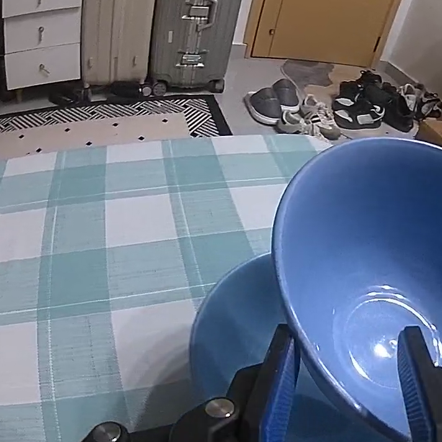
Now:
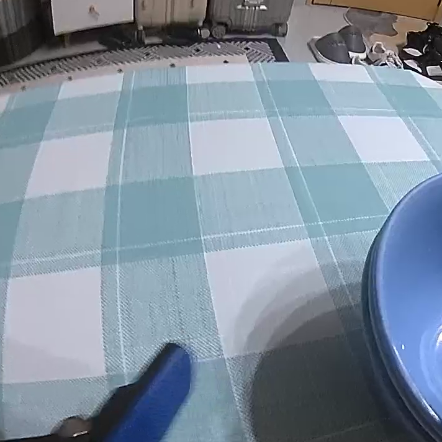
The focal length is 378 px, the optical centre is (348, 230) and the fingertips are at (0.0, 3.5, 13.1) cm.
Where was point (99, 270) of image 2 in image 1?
[35, 323]
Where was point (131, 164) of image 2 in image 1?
[59, 237]
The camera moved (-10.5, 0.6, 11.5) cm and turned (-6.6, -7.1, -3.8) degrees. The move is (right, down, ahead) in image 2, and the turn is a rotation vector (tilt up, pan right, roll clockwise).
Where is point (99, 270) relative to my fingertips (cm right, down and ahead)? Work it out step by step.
Same point in image 1: (35, 323)
Lens distortion: too large to triangulate
Estimated depth ~ 22.1 cm
Right of the camera ~ -17.3 cm
Down from the camera ~ 2.8 cm
Offset = (right, down, depth) - fingertips = (-17.3, 2.8, 22.1) - (0.0, 3.5, 13.1) = (-17.3, -0.7, 9.0) cm
Between the fingers? no
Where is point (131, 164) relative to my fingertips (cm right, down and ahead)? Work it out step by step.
Same point in image 1: (59, 237)
Lens distortion: too large to triangulate
Estimated depth ~ 28.7 cm
Right of the camera ~ -18.9 cm
Down from the camera ~ -5.8 cm
Offset = (right, down, depth) - fingertips = (-18.9, -5.8, 28.7) - (0.0, 3.5, 13.1) = (-18.9, -9.3, 15.6) cm
Between the fingers? no
